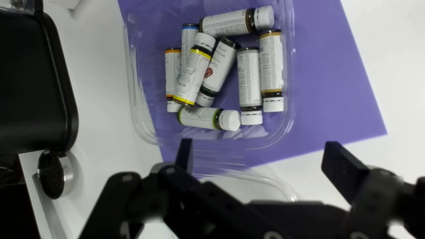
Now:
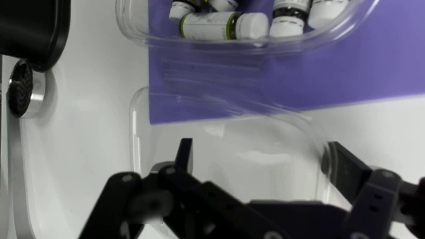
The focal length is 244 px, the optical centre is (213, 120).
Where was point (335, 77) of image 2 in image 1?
[290, 138]
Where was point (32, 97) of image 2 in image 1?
[65, 179]
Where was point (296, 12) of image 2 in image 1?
[255, 107]
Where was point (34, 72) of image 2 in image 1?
[59, 159]
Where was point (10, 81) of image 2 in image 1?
[38, 170]
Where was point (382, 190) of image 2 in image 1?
on the gripper
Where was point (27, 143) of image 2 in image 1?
[63, 214]
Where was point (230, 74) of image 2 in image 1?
[221, 142]
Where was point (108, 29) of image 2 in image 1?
[114, 114]
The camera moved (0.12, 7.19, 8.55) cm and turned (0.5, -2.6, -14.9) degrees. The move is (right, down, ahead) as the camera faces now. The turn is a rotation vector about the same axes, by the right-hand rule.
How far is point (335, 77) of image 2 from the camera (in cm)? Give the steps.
Same point in image 1: (290, 138)
Lens distortion: small
Without the rotation = (290, 138) rotated by (-0.5, 2.6, 14.9) degrees = (295, 161)
Parallax in y = 161 - 77 = 84 px
Pixels from centre = 161 - 120 = 41 px
Depth = (focal length * move down - pixels from centre * move ahead) / parallax = (244 * 7.19 - 41 * 8.55) / 84 = (1754.36 - 350.55) / 84 = 1403.81 / 84 = 16.7 cm
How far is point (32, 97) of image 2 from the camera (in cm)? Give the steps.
Same point in image 1: (65, 179)
Lens distortion: small
Without the rotation = (65, 179) rotated by (-0.5, 2.6, 14.9) degrees = (69, 142)
Parallax in y = 142 - 97 = 45 px
Pixels from centre = 142 - 120 = 22 px
Depth = (focal length * move down - pixels from centre * move ahead) / parallax = (244 * 7.19 - 22 * 8.55) / 45 = (1754.36 - 188.1) / 45 = 1566.26 / 45 = 34.8 cm
